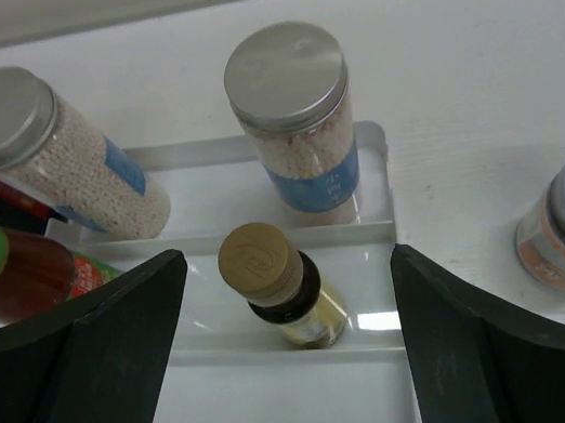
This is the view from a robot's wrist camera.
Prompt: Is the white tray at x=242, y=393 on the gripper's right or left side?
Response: Left

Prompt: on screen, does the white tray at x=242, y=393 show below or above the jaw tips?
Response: Below

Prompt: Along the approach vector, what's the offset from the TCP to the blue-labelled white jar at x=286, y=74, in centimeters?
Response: 9.0 centimeters

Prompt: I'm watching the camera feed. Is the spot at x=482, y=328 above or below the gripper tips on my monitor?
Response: Below

